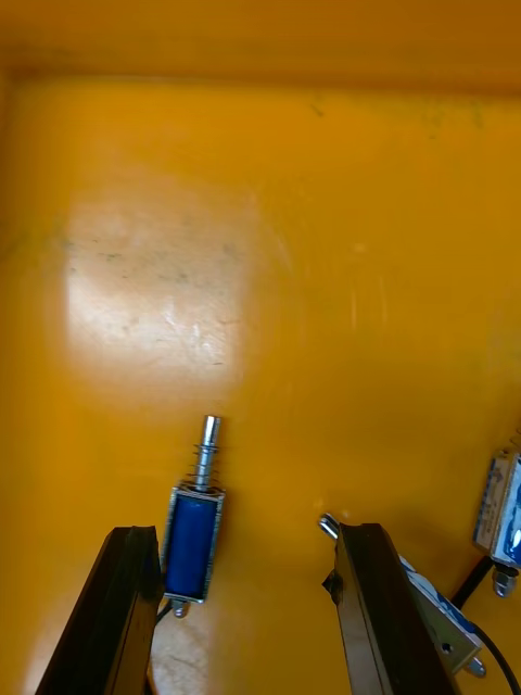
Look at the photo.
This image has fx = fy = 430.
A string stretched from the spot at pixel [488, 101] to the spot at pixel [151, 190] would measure 4.5 inches.
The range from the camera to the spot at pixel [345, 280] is 5.4 inches.
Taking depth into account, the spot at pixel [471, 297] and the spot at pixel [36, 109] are 6.3 inches apart.
